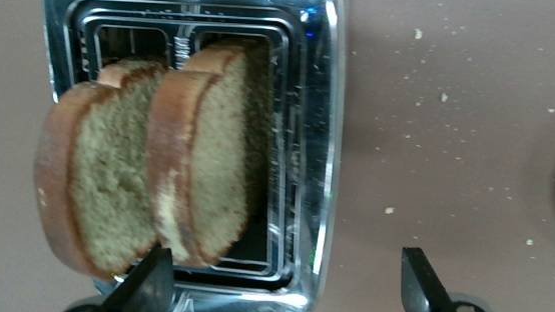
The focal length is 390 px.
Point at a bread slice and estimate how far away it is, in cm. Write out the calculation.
Pixel: (90, 177)
Endpoints: (91, 274), (102, 70)
Apparent size = sqrt((102 - 91)^2 + (274 - 70)^2) = 204 px
Physical size ≈ 9.8 cm
Depth = focal length * physical size / apparent size = 390 * 9.8 / 204 = 18.7 cm
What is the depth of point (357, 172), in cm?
39.9
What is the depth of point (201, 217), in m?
0.17
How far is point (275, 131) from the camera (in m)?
0.20
